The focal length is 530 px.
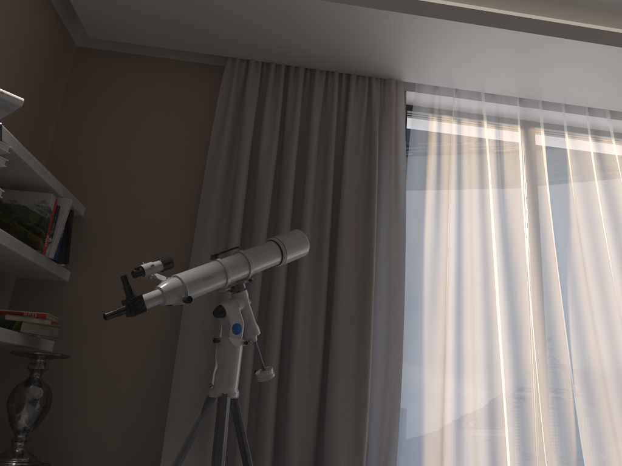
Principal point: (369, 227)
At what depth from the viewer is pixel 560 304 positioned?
279cm

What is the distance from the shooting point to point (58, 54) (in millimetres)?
2692

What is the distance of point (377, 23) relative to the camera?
2.61 metres

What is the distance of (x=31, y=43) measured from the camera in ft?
7.98

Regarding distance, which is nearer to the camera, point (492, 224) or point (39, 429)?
point (39, 429)

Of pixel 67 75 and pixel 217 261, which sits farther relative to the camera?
pixel 67 75

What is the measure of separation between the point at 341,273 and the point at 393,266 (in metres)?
0.28

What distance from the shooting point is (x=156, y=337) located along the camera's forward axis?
2.52 metres

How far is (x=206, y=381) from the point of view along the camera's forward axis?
2.37 metres

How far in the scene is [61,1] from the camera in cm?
268

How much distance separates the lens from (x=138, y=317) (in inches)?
99.6

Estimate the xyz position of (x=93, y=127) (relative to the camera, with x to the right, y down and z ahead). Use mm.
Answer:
(-1432, -519, 2773)

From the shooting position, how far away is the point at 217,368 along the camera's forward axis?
1.83m

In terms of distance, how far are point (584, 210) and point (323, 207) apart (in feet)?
4.93

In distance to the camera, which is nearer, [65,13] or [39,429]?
[39,429]

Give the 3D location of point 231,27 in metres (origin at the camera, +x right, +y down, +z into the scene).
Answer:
(-0.69, -1.01, 2.68)

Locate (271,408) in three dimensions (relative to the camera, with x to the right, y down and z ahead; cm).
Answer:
(-42, 78, 231)

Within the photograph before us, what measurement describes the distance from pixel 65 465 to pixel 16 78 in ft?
5.55

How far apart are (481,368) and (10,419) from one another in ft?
6.69

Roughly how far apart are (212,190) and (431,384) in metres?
1.44

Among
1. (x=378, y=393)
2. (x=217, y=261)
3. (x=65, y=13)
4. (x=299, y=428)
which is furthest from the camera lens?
(x=65, y=13)

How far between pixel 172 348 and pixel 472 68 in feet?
6.91

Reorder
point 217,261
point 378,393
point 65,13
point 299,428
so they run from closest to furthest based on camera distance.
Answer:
point 217,261, point 299,428, point 378,393, point 65,13
